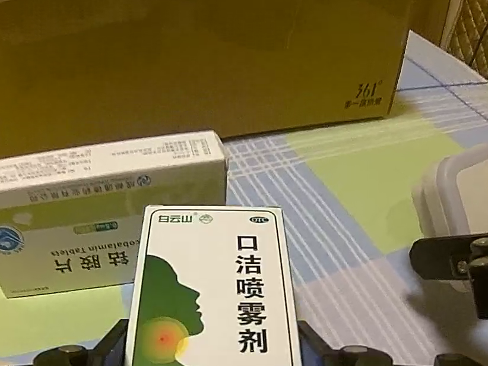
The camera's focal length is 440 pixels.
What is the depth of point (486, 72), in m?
0.781
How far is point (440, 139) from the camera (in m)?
0.336
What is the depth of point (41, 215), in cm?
17.9
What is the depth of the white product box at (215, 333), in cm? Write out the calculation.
Actual size: about 5.0 cm
Endpoints: (128, 331), (297, 336)
Size in the image = sqrt((297 - 128)^2 + (336 - 331)^2) = 169 px
Distance = focal length * actual size / size in the image = 440 * 5.0 / 169 = 13.0 cm
